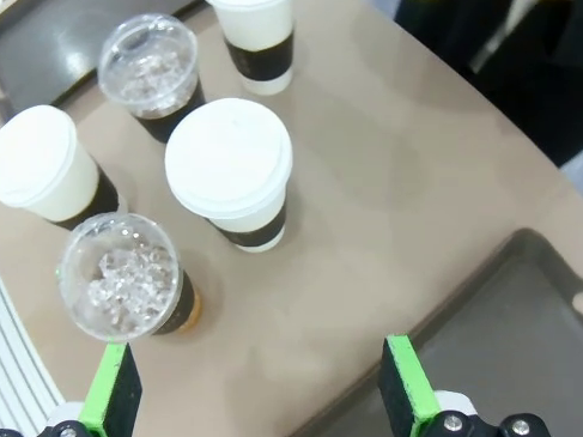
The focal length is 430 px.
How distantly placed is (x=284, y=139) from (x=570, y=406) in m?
0.398

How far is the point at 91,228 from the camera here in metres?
0.291

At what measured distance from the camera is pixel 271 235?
15.29 inches

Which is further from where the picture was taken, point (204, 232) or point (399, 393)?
point (204, 232)

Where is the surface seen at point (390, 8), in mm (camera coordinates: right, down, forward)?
(423, -905, 1689)

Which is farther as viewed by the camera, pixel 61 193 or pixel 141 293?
pixel 61 193

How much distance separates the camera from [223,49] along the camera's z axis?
1.717 ft

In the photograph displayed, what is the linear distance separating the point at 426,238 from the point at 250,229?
0.193 meters

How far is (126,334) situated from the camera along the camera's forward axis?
270 mm

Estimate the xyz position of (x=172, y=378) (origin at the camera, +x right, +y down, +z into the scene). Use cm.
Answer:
(-11.8, 15.8, 39.8)

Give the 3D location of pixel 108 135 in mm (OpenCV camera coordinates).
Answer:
(-224, -100, 491)

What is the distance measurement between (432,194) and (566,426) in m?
0.297

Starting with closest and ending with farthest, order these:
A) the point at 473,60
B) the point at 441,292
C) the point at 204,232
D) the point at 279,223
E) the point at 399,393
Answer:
1. the point at 399,393
2. the point at 279,223
3. the point at 441,292
4. the point at 204,232
5. the point at 473,60

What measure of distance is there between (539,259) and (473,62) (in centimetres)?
30.3

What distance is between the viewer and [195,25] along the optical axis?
54.1cm

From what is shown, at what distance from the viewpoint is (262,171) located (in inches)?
11.06

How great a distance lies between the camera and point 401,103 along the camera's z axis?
48.5cm

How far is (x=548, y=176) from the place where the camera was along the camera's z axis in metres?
0.447

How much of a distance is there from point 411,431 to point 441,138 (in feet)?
1.388

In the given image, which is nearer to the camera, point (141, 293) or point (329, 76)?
point (141, 293)

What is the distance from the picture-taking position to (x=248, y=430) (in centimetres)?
37.9

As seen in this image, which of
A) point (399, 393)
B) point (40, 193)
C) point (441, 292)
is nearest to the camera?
point (399, 393)

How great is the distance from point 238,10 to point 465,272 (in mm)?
333
